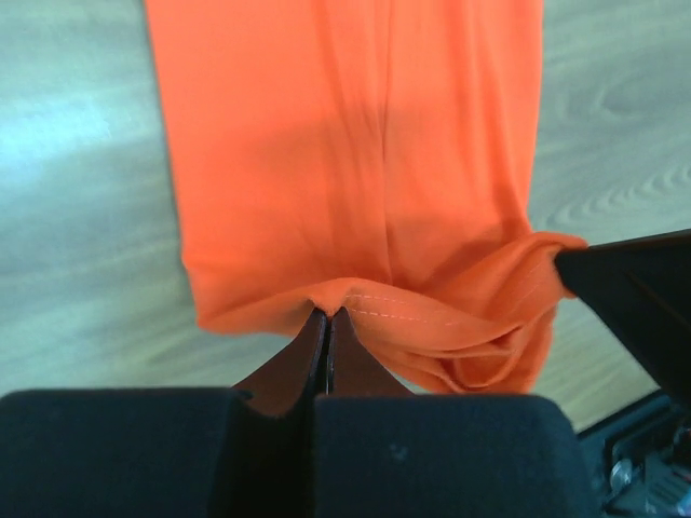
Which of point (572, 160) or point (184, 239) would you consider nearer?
point (184, 239)

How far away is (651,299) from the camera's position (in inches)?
6.38

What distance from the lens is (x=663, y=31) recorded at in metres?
0.289

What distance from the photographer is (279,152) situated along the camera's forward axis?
20.6cm

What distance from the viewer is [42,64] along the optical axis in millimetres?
163

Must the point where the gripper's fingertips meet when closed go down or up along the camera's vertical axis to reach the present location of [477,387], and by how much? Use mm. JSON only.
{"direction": "down", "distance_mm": 46}

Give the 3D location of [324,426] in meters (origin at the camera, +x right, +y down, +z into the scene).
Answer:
(-0.002, 0.013, 0.033)

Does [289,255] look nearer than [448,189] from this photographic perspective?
Yes

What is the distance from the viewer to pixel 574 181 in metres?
0.286

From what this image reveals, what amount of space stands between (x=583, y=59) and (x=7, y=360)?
0.354 m

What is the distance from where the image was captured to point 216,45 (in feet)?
0.604

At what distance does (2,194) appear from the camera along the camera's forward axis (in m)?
0.167

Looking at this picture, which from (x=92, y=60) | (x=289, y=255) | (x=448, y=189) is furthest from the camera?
(x=448, y=189)

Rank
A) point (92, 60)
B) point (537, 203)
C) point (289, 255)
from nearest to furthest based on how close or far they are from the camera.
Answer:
point (92, 60), point (289, 255), point (537, 203)

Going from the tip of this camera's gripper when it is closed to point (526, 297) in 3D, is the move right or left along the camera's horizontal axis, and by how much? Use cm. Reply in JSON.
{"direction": "right", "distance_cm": 9.3}

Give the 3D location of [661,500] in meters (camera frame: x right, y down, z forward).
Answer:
(0.299, 0.226, 0.401)

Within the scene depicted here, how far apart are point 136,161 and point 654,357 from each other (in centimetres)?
22.4

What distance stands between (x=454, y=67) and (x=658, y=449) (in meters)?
0.394

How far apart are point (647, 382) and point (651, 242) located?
284 mm

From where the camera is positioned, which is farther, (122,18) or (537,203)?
(537,203)

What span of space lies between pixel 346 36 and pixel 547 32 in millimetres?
132

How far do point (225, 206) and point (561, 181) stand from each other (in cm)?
21.9

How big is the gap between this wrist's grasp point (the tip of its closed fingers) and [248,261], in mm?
77

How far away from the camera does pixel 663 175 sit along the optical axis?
32.1 centimetres

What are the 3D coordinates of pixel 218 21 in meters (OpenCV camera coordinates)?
(-0.056, -0.106, 0.182)

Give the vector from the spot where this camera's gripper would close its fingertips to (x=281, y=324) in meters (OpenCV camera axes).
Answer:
(-0.028, 0.012, 0.065)

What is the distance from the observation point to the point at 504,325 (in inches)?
8.14
